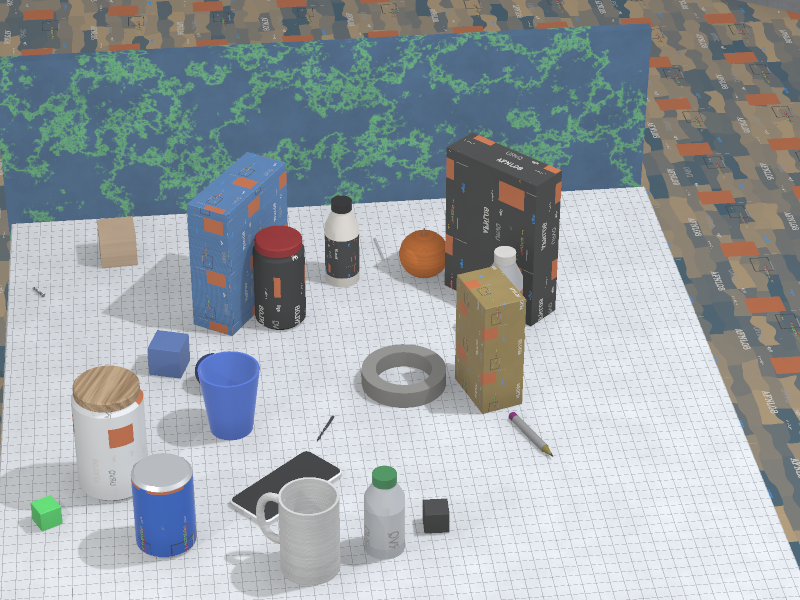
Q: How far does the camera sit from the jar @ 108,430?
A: Roughly 2.8 metres.
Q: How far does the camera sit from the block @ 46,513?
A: Roughly 2.8 metres.
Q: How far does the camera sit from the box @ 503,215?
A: Roughly 3.1 metres.
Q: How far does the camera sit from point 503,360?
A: Roughly 2.9 metres.
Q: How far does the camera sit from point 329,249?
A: Roughly 3.2 metres.
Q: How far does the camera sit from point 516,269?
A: Roughly 3.1 metres.
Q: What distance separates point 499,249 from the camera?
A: Somewhere near 3.1 metres.
